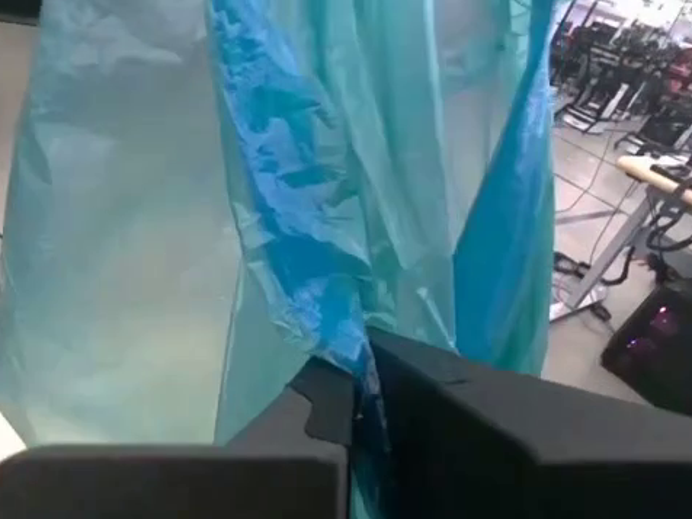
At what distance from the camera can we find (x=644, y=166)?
2.018 metres

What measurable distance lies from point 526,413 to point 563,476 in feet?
0.038

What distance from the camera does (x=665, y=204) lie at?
6.662 feet

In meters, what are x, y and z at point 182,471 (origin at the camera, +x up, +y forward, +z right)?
(-0.016, 0.034, -0.012)

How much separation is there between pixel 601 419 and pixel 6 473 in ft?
0.181

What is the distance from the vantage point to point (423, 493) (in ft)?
0.227

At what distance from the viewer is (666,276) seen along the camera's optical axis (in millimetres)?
2189

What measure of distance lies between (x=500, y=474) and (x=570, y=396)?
0.016 metres

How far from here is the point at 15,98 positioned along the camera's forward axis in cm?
254.0

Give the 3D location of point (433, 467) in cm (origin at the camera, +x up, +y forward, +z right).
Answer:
(-2.9, 6.6, 1.2)

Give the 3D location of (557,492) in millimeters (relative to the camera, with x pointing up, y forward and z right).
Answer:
(-21, 43, 19)

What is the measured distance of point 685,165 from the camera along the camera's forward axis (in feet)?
6.700

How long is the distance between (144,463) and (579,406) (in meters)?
0.047

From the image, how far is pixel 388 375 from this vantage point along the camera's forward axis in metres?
0.082

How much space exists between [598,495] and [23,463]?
4.7cm

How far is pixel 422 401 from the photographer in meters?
0.069

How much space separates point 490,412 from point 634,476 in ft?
0.051

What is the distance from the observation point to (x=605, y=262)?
8.093ft
